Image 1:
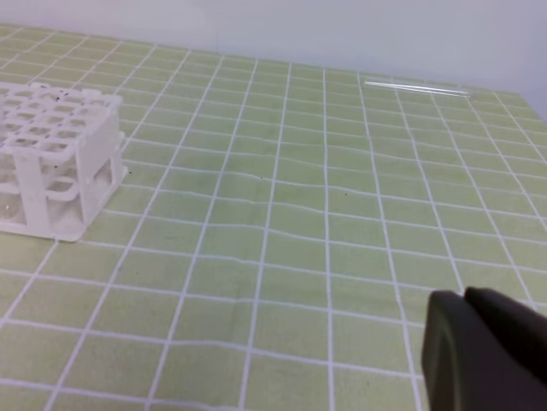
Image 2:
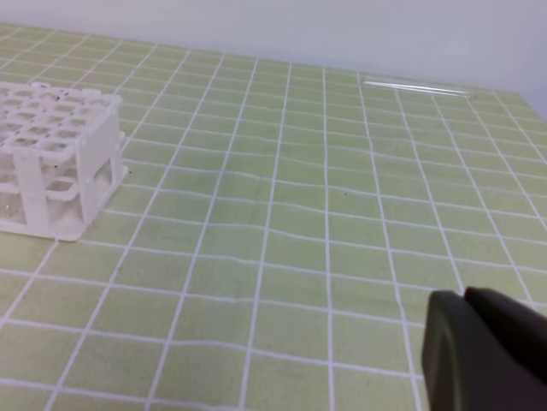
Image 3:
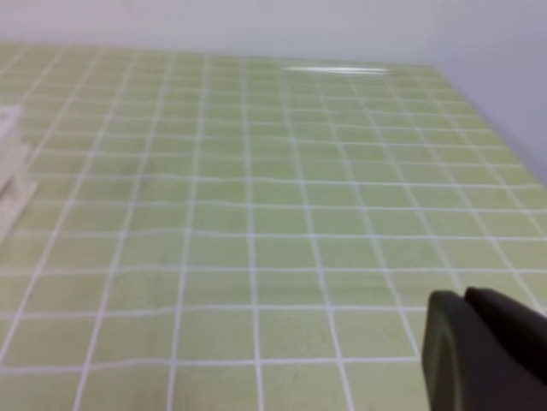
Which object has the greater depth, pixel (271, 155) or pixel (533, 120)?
Pixel (533, 120).
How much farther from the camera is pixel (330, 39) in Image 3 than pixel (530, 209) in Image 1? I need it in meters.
0.261 metres.
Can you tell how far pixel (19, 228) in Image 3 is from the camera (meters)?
~0.384 metres.
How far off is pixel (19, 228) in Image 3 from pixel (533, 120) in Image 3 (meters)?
~0.745 metres.
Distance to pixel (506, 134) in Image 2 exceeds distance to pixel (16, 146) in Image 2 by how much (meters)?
~0.282 metres.
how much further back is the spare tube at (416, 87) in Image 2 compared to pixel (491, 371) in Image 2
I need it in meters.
~0.632 metres.
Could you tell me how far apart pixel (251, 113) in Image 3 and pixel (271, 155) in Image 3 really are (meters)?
~0.101 metres.
